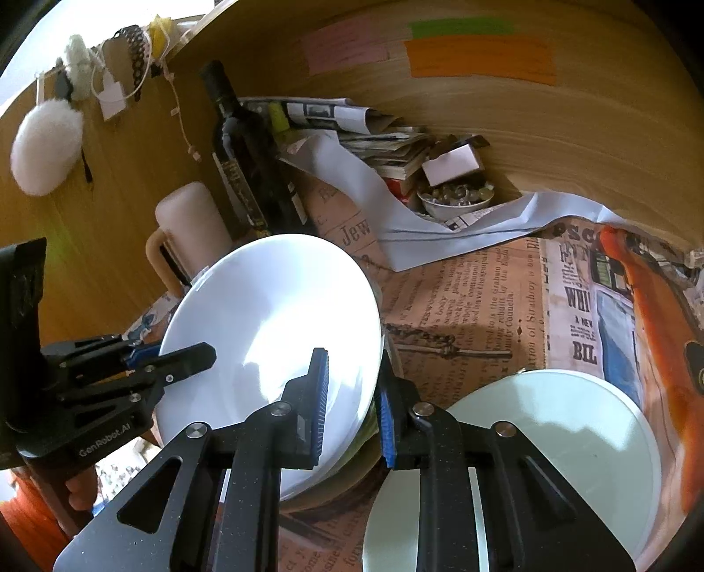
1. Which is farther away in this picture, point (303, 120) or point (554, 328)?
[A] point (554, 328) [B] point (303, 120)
B
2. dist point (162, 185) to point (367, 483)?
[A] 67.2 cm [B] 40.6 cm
B
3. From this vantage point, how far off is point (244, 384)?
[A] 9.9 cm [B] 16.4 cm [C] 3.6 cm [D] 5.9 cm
B
